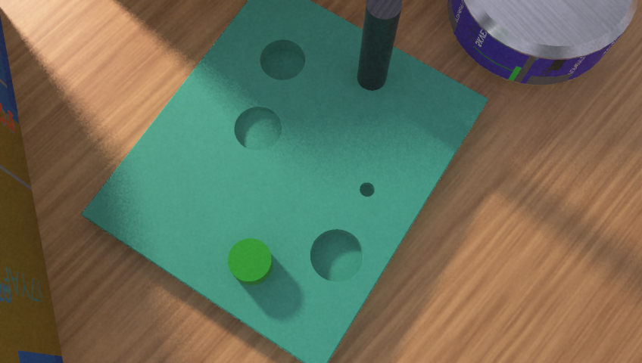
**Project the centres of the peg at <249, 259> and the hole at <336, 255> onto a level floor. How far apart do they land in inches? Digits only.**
1.5

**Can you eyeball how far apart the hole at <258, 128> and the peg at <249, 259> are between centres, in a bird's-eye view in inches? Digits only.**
2.5

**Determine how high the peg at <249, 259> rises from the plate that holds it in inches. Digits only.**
0.4

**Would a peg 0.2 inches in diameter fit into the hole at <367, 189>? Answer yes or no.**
yes

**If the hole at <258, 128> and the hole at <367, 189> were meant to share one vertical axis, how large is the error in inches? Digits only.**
2.3

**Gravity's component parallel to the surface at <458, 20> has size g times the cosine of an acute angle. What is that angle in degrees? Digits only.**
0

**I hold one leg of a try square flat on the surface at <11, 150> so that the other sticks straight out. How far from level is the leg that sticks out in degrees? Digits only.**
0

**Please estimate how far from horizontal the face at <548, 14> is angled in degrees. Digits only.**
0

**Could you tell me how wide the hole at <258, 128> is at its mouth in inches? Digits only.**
0.9

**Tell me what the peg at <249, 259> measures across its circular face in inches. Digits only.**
0.7

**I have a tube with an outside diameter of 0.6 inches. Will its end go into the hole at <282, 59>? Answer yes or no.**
yes

